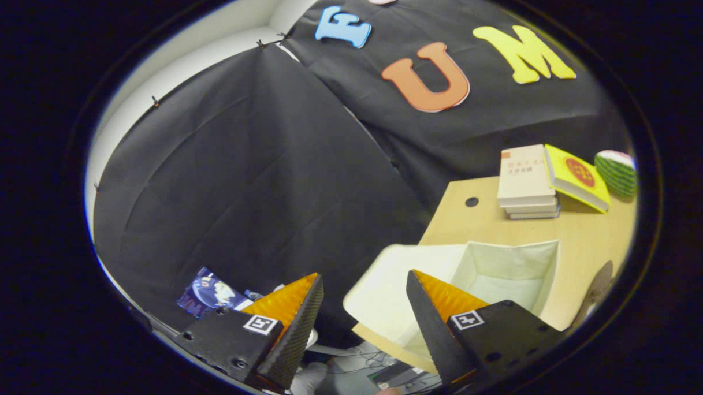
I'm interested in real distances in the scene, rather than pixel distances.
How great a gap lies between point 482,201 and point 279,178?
83.5 centimetres

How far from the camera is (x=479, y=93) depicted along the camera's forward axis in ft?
1.517

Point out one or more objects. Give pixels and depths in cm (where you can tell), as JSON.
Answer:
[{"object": "box", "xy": [510, 279], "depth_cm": 26.8}, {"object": "little watermelon toy", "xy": [617, 171]}, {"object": "wooden table", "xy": [586, 237]}, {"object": "yellow book", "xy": [577, 176]}, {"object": "black cloth wall", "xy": [256, 179], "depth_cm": 75.7}]

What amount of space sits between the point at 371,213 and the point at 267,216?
1.638 ft

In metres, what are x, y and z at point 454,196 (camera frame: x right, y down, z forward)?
(0.443, -0.010, 0.731)

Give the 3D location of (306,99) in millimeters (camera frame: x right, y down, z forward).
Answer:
(-225, -548, 793)

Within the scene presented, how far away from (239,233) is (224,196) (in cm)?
19.6

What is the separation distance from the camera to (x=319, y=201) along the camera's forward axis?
85.8cm

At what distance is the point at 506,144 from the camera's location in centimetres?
51.6

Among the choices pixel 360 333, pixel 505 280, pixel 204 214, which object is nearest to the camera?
pixel 505 280

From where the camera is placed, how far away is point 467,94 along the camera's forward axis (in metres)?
0.500

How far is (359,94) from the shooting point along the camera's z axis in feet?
2.678

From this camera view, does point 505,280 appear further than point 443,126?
No

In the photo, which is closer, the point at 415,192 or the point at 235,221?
the point at 235,221

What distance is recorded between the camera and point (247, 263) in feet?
2.445

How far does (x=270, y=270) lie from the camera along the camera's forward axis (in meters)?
0.789

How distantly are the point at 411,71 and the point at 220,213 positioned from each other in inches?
41.52

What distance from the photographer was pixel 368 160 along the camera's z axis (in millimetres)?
919
